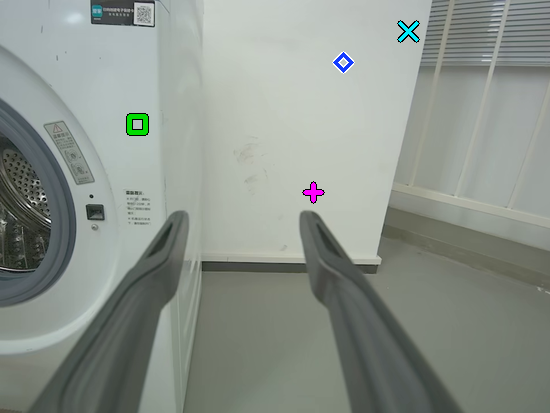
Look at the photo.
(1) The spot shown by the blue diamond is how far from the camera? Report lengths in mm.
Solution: 900mm
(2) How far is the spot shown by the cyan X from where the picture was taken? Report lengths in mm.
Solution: 893mm
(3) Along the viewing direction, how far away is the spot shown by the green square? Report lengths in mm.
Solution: 312mm
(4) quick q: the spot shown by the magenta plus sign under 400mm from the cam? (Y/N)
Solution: N
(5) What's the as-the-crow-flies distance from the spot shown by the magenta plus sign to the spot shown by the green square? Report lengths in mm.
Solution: 777mm
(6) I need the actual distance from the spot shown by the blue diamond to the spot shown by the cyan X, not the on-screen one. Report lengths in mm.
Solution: 214mm
